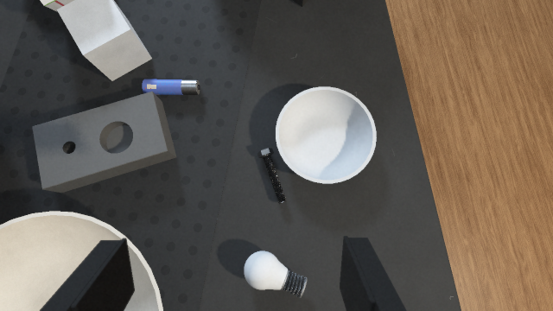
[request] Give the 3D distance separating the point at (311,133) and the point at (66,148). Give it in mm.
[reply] 213
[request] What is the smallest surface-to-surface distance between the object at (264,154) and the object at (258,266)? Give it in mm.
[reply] 41
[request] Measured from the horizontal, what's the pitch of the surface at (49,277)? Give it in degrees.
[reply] 3
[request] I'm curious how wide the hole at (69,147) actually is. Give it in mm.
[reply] 11
